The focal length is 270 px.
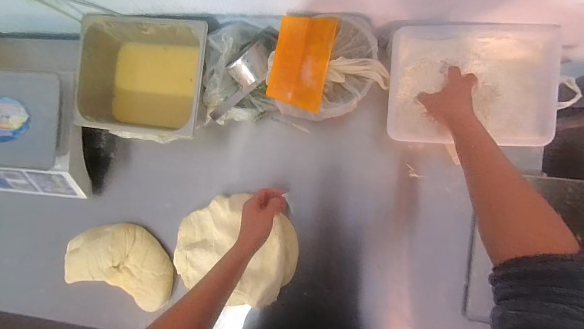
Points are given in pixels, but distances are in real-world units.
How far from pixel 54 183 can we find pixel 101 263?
0.832 feet

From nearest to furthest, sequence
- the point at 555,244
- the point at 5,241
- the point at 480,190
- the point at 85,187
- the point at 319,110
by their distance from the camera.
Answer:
the point at 555,244
the point at 480,190
the point at 319,110
the point at 85,187
the point at 5,241

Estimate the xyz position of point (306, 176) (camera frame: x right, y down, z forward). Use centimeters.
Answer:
(6.4, 5.1, 118.0)

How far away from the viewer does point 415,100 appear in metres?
0.579

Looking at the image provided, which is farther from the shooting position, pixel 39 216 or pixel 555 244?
pixel 39 216

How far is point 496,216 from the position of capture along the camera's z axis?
0.388 m

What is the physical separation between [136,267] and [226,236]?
10.42 inches

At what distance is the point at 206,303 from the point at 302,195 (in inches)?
30.30

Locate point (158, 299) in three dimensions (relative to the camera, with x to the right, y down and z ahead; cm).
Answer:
(-35.1, 35.5, 70.9)

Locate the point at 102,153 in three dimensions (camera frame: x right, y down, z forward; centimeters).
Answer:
(-53.6, -3.1, 76.4)

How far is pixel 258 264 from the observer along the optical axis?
0.651 meters

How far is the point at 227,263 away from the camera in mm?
491

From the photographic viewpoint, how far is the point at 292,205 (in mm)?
1188

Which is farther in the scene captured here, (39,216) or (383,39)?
(39,216)

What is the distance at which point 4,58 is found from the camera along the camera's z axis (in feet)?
2.691

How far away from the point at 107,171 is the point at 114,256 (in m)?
0.242

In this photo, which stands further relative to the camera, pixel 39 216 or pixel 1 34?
pixel 39 216

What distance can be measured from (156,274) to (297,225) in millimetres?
605

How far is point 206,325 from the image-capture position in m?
0.449

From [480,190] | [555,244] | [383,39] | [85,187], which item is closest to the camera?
[555,244]

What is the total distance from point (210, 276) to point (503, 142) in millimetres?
668

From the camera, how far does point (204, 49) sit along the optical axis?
0.613 m

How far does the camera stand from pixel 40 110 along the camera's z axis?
26.93 inches
